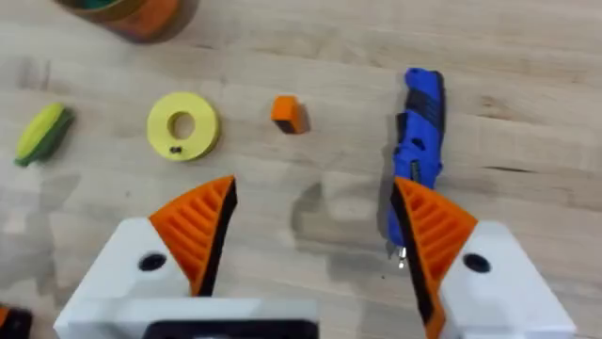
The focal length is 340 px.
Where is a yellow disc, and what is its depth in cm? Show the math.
Location: (181, 150)
Edges: (147, 126), (218, 126)
Size in the image = 218 - 147 = 71 px
Physical size ≈ 9.2 cm
Depth = focal length * physical size / size in the image = 340 * 9.2 / 71 = 44.1 cm
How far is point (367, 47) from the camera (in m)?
0.432
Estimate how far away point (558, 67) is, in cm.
41.0
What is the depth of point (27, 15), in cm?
47.6
